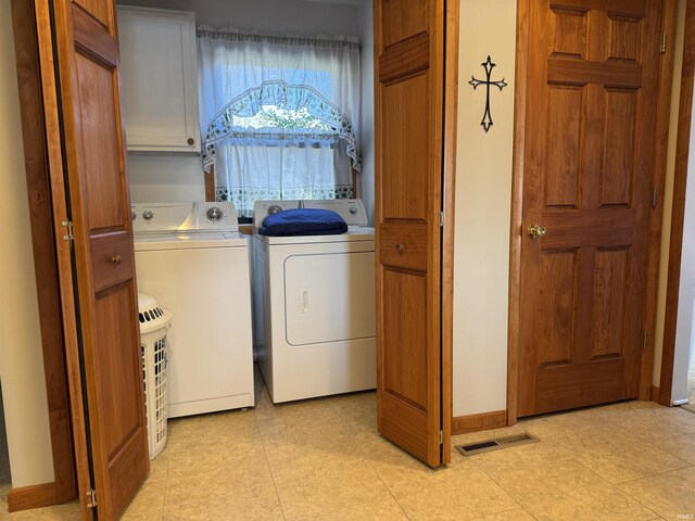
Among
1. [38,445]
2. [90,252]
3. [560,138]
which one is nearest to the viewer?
[90,252]

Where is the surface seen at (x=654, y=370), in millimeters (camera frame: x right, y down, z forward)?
(1608, 578, 2449)

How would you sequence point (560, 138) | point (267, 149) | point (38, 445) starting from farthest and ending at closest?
point (267, 149)
point (560, 138)
point (38, 445)

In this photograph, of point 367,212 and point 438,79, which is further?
point 367,212

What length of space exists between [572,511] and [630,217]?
1473 mm

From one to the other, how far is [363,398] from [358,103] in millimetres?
2021

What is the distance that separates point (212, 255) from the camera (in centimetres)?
229

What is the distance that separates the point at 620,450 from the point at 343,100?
2621 millimetres

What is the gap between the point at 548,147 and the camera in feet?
7.17

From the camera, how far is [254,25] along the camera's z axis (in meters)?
3.10

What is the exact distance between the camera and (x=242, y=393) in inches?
95.8

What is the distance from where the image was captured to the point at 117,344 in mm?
1621

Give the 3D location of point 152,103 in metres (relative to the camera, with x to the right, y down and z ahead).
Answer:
(-1.10, -0.88, 2.63)

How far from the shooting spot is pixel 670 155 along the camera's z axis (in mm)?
2322

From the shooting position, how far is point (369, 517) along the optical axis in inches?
62.2

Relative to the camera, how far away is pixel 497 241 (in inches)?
83.3

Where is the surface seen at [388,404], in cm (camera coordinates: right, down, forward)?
(18, 64, 207)

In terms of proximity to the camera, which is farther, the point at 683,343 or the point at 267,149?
the point at 267,149

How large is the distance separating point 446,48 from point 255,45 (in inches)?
72.4

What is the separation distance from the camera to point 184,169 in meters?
3.04

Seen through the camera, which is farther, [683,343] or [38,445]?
[683,343]

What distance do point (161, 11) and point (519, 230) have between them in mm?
2235

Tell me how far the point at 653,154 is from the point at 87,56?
251cm
